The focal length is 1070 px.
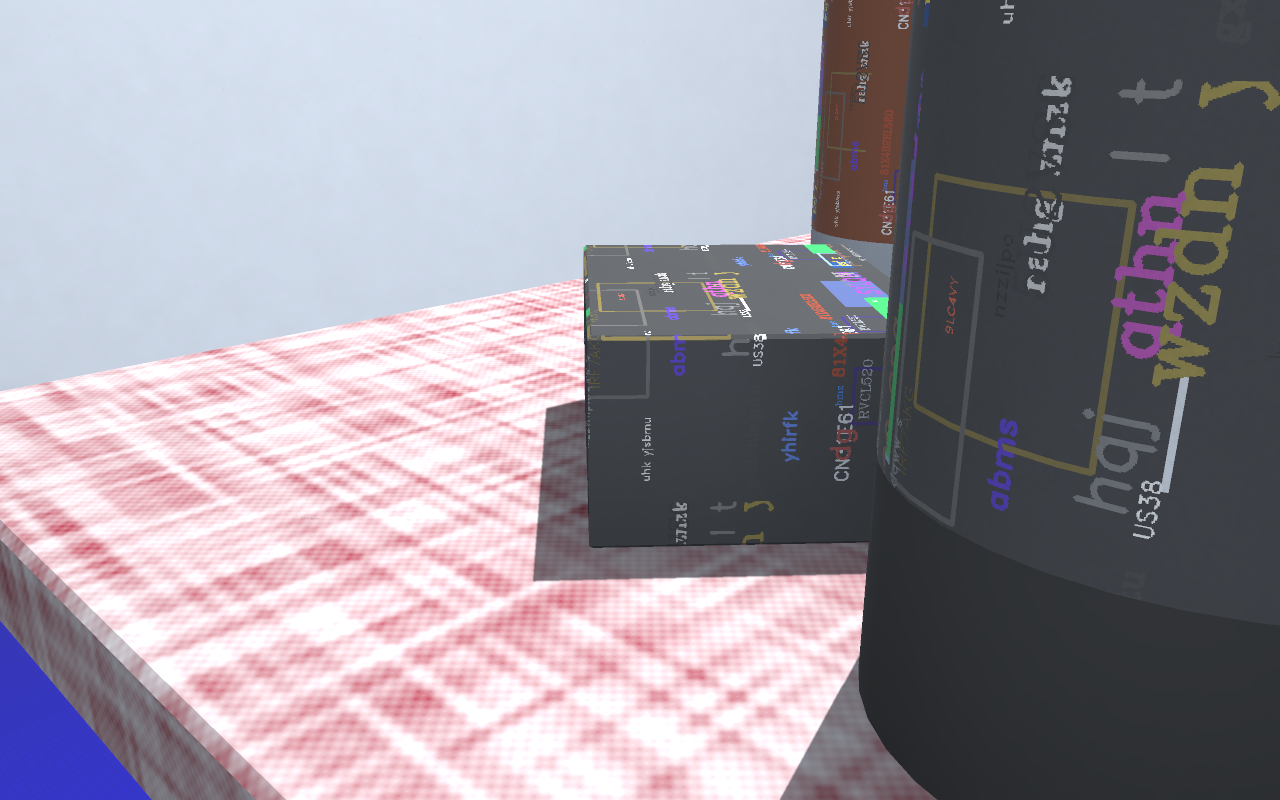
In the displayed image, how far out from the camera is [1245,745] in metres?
0.12

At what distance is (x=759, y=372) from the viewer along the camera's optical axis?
0.21 meters

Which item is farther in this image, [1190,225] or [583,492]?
[583,492]

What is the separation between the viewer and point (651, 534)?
22.0 centimetres

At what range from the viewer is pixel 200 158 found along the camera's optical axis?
2.26 m

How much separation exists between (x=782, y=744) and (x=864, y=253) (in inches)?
8.25

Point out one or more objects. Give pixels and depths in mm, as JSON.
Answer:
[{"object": "box", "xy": [731, 393], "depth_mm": 211}]

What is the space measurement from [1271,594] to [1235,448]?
0.02 meters

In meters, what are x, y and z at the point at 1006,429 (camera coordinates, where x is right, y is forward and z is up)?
(0.044, 0.127, -0.004)

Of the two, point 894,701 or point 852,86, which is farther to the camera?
point 852,86

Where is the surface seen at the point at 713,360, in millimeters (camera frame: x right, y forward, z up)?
(14, 209, 8)

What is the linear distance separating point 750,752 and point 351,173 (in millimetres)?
2373

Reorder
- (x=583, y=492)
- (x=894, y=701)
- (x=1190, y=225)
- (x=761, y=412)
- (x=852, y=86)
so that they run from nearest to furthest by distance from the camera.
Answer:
(x=1190, y=225) → (x=894, y=701) → (x=761, y=412) → (x=583, y=492) → (x=852, y=86)

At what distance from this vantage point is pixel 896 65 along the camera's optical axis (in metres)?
0.32

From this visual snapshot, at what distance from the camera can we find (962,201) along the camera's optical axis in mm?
128

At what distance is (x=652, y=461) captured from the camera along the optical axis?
21.5 cm

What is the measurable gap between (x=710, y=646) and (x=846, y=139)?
200mm

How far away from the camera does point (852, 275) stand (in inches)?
10.31
